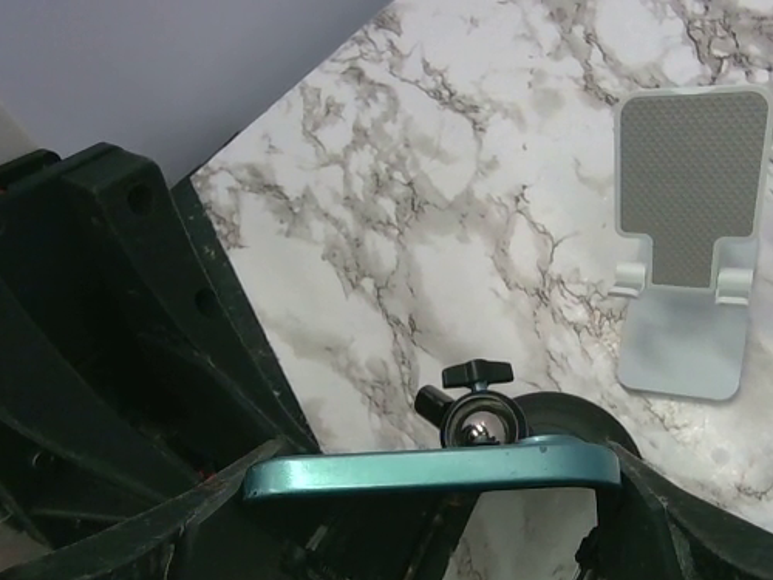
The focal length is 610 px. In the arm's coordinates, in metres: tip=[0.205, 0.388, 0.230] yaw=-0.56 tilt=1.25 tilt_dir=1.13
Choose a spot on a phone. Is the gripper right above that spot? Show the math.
Phone: at (433, 469)
Going straight down, the gripper lands at: (591, 534)
Gap right in the picture: about 0.012 m, ignoring height (the point only appears left of the landing spot because of the viewpoint)
Gap up in the picture: about -0.011 m, ignoring height (the point only appears above the landing spot because of the viewpoint)
Picture right, in the arm's axes = (cos(yaw), sin(yaw)) = (cos(-0.56), sin(-0.56)) = (0.847, -0.531)
Picture up, in the arm's axes = (-sin(yaw), cos(yaw)) = (0.531, 0.847)
Move = gap right * picture right + gap up * picture up = 0.012 * (0.847, -0.531) + (-0.011) * (0.531, 0.847) = (0.004, -0.016) m
New position = tip + move = (0.205, 0.388) + (0.004, -0.016) = (0.209, 0.372) m
Length of the move = sqrt(0.004^2 + (-0.016)^2) = 0.016 m
Lined up (within 0.02 m)? 0.016 < 0.02, so yes
